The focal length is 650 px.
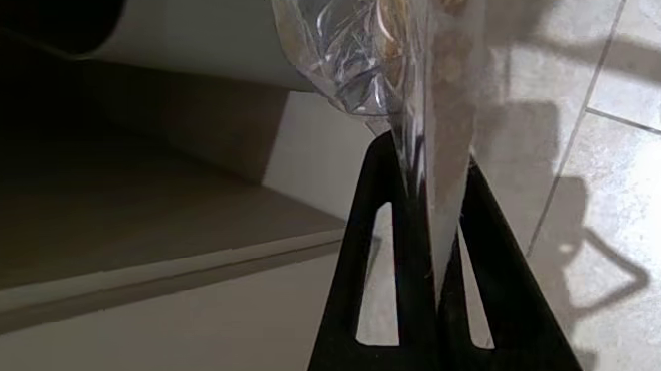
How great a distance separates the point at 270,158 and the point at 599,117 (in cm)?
28.8

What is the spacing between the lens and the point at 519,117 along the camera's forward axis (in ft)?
1.79

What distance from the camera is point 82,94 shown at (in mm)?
700

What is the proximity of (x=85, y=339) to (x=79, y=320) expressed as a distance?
1.3cm

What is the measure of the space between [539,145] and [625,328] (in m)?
0.16

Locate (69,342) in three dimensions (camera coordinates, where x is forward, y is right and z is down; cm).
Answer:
(29.8, -11.7, 7.0)

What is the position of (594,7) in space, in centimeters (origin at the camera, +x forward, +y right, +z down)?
(51.8, 21.3, -14.4)

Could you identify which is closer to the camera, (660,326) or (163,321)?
(163,321)

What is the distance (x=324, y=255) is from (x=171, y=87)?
0.27 meters

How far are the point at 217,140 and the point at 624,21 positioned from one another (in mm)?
373

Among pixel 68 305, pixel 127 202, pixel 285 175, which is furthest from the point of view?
pixel 285 175

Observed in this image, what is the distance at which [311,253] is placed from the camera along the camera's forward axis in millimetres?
489

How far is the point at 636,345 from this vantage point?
510 millimetres

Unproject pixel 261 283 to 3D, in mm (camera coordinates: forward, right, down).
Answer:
(429, -45, 63)

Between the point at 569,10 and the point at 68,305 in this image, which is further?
the point at 569,10

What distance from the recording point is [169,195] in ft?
1.58

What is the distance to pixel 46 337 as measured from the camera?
0.28 m

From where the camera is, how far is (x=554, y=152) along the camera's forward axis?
534 mm

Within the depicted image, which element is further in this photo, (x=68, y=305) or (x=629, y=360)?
(x=629, y=360)

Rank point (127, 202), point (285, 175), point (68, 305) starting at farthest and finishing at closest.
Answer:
point (285, 175)
point (127, 202)
point (68, 305)

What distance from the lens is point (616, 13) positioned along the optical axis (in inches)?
20.13

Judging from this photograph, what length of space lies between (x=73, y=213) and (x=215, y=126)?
0.853 feet

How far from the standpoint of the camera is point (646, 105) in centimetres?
50.3
